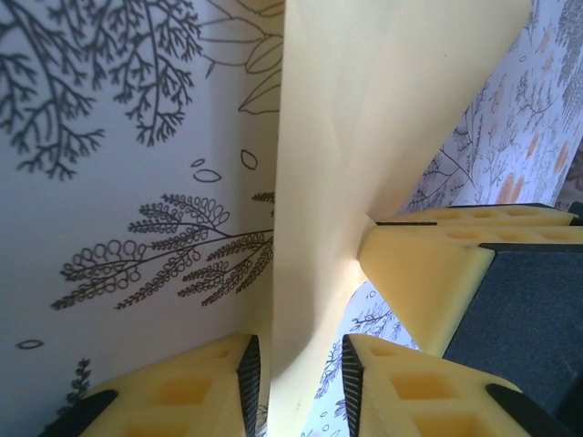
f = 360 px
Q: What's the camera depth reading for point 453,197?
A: That's 17.7cm.
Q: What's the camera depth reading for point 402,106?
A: It's 10.9cm away.
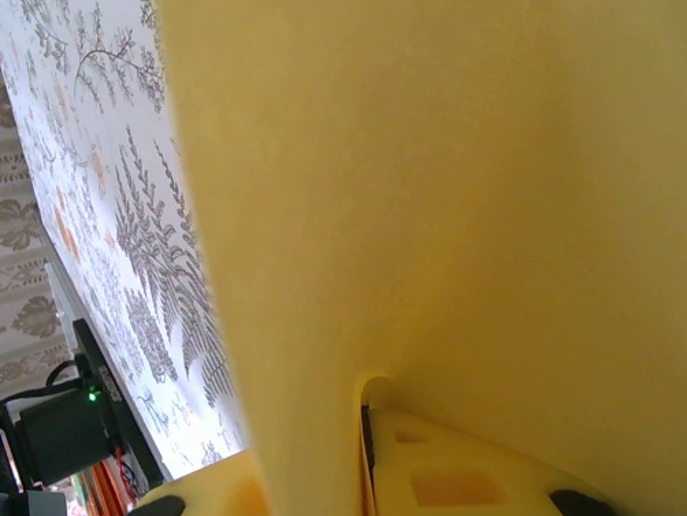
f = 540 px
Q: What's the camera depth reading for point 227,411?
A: That's 18.7cm.
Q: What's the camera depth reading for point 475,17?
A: It's 5.8cm away.
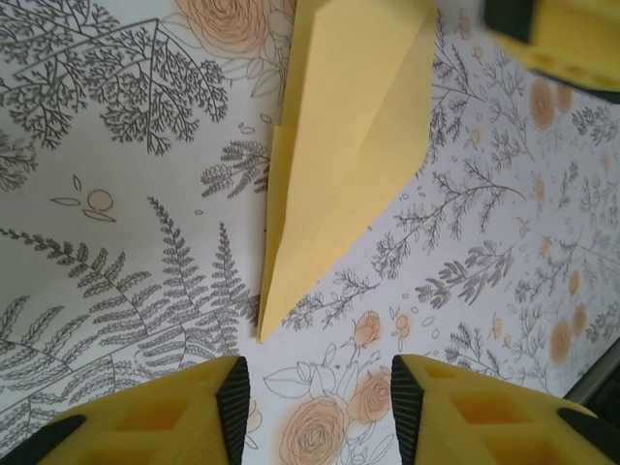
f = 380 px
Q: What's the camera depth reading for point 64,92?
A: That's 11.9cm.
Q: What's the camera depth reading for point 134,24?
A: It's 13.0cm away.
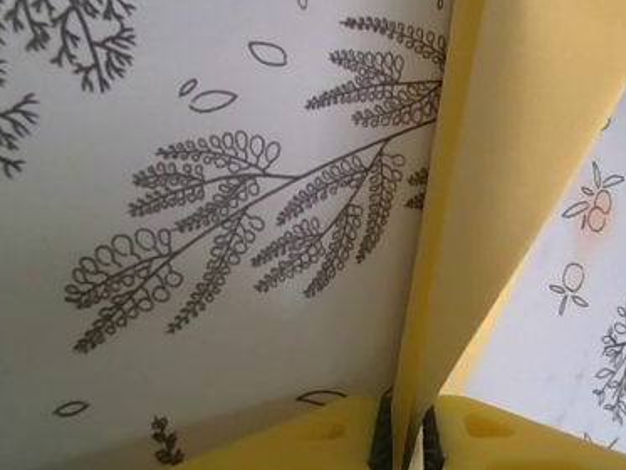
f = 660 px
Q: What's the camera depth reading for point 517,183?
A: That's 8.7cm.
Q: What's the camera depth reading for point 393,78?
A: It's 9.8cm away.
